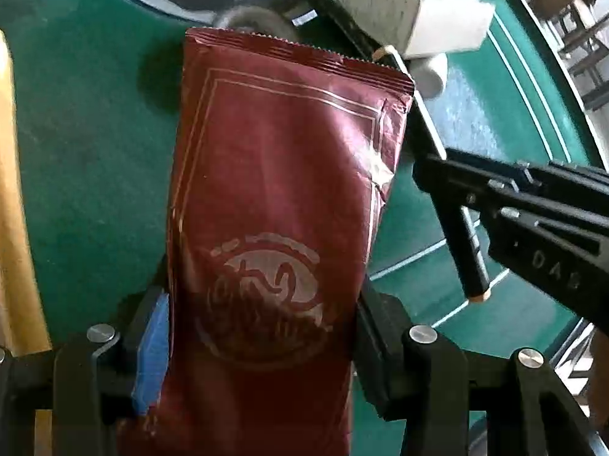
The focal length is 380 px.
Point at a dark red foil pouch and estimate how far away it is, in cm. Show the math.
Position in the image: (289, 136)
Opposite edges: (168, 266), (357, 295)
Span in pixels = sqrt((357 - 168)^2 + (295 - 266)^2) = 191 px
Real span: about 5.2 cm
Distance = focal length * real span / span in pixels = 380 * 5.2 / 191 = 10.3 cm
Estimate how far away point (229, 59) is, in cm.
11.6
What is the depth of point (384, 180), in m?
0.112
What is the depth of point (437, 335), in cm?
7.5
